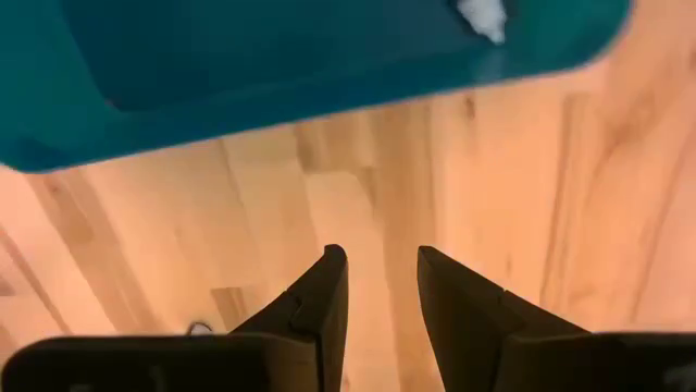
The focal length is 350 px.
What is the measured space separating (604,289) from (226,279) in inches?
10.90

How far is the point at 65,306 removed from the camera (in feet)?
0.895

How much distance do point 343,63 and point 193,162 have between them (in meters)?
0.110

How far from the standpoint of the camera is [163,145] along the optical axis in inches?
5.69

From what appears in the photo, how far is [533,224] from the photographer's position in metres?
0.234

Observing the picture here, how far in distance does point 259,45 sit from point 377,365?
0.843 ft

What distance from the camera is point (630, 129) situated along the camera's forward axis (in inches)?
8.05

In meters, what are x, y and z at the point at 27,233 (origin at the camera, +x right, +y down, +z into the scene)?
(-0.224, 0.025, 0.244)

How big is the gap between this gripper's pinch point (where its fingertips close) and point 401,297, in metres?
0.166

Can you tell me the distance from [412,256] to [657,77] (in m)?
0.173

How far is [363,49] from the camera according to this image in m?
0.188

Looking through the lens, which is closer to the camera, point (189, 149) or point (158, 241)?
point (189, 149)

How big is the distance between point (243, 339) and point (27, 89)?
201 millimetres

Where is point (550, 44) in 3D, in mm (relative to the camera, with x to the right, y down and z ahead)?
(85, -65, 148)

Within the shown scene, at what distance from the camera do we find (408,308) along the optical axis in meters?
0.268

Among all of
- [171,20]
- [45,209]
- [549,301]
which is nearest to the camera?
[171,20]

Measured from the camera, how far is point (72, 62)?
0.618 ft

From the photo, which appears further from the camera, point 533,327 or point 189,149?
point 189,149

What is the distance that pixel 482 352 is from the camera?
0.065 meters

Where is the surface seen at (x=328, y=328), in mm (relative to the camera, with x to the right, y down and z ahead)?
(-4, 25, 66)

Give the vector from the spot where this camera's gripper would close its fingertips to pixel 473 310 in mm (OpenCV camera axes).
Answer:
(14, 3, -41)

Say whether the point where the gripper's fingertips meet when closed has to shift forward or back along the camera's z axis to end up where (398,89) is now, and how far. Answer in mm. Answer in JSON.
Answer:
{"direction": "forward", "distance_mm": 27}

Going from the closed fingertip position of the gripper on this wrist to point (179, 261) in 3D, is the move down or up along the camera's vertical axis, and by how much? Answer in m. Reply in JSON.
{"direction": "down", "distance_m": 0.027}

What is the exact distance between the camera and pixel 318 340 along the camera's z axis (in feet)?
0.188

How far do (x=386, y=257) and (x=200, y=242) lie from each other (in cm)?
12.9

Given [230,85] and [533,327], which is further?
[230,85]

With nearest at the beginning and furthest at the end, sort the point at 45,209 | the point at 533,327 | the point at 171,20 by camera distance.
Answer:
the point at 533,327 → the point at 171,20 → the point at 45,209
